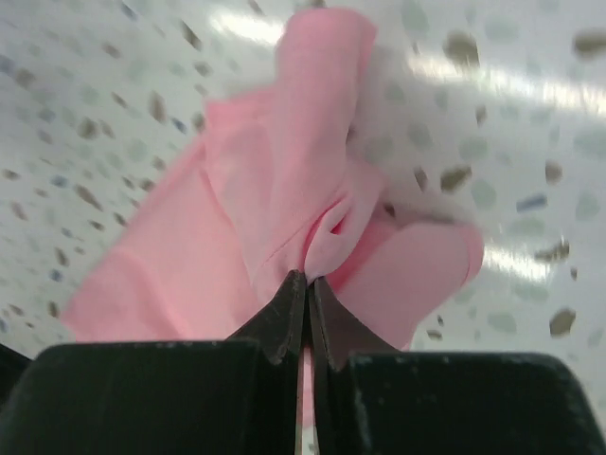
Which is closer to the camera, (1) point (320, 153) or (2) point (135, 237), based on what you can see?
(1) point (320, 153)

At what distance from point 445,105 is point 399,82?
30mm

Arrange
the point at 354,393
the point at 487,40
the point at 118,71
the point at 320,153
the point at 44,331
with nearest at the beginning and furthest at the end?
the point at 354,393
the point at 320,153
the point at 487,40
the point at 118,71
the point at 44,331

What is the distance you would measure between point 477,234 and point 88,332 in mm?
348

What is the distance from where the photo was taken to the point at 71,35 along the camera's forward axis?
284 millimetres

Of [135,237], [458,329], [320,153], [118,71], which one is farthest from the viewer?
[135,237]

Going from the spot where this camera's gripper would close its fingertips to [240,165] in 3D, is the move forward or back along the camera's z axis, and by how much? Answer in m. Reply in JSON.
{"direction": "forward", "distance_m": 0.081}

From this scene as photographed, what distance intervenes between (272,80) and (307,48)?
0.087m

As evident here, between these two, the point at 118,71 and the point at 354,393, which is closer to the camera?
the point at 354,393

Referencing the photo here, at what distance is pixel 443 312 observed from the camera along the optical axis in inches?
10.09

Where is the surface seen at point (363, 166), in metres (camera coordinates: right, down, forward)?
(0.032, -0.041, 0.229)

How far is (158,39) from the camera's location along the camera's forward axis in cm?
26.2

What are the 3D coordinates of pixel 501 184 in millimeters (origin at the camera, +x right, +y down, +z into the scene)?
(114, -29, 220)

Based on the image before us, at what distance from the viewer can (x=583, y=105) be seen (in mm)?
196

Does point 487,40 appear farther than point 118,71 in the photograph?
No

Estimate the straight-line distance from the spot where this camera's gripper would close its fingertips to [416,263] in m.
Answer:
0.099

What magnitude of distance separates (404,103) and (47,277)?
1.265ft

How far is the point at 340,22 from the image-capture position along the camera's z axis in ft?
0.542

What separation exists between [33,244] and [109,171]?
0.141 metres

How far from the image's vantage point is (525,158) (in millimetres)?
212

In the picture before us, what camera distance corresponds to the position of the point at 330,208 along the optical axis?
0.156 metres

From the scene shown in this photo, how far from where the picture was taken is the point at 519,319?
24.1cm

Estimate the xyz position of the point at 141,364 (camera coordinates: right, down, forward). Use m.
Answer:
(-0.015, 0.012, 0.033)

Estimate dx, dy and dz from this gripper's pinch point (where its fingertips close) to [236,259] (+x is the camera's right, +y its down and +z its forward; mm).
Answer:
(-53, 1, 123)

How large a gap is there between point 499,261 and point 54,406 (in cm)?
24.7

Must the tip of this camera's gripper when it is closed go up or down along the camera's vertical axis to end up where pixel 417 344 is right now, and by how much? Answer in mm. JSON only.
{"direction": "down", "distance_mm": 63}

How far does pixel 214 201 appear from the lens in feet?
0.877
